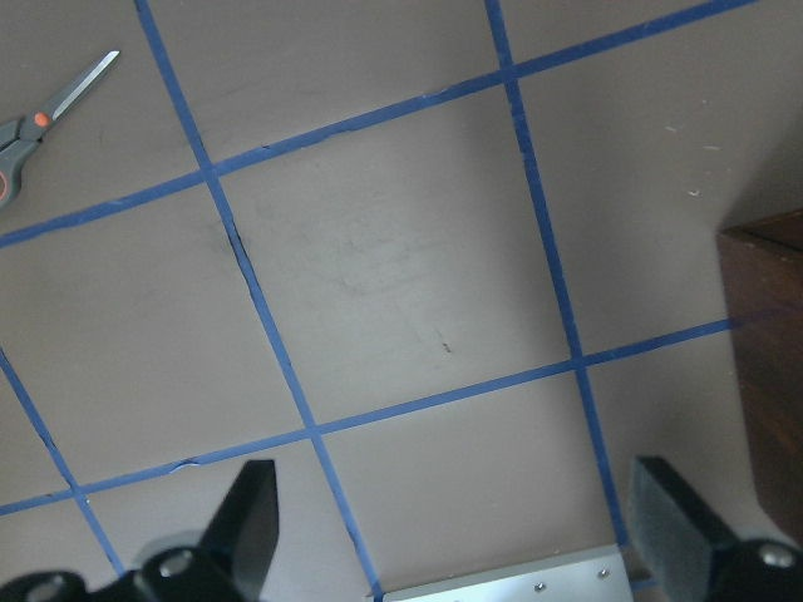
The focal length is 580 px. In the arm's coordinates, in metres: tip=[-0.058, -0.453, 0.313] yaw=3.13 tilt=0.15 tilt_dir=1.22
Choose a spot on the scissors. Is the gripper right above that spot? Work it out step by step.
Scissors: at (20, 134)
Spot straight below the gripper: (439, 278)
Error right in the picture ≈ -0.312 m
Error up in the picture ≈ 0.115 m
Picture right, in the arm's axes = (cos(yaw), sin(yaw)) = (cos(3.13), sin(3.13)) = (-1.000, 0.012)
Picture up, in the arm's axes = (-sin(yaw), cos(yaw)) = (-0.012, -1.000)
Move = error right × picture right + error up × picture up = -0.312 × (-1.000, 0.012) + 0.115 × (-0.012, -1.000) = (0.311, -0.119) m
Goal = tip + move = (-0.058, -0.453) + (0.311, -0.119) = (0.253, -0.572) m
Distance to move = √(0.311² + (-0.119)²) = 0.333 m
Lined up (within 0.02 m)? 0.333 ≥ 0.02, so no
